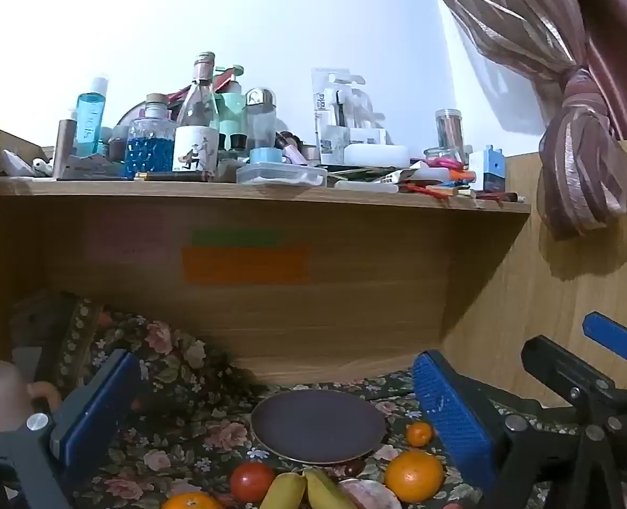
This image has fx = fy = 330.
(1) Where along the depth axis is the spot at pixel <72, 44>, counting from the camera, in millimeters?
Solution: 385 mm
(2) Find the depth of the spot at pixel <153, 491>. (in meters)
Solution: 0.253 m
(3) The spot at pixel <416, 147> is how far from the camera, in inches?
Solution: 23.8 in
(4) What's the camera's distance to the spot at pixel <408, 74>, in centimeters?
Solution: 58.5 cm
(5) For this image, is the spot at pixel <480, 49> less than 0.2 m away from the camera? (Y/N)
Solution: N
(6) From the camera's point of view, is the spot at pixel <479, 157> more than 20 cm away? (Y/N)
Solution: Y
